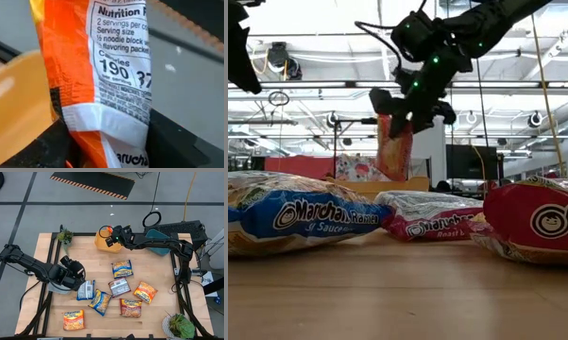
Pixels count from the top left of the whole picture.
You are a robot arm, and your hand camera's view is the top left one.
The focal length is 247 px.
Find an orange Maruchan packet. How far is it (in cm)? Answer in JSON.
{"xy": [98, 51], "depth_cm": 8.3}
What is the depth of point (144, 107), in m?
0.08
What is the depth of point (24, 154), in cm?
6.4
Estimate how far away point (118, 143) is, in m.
0.08
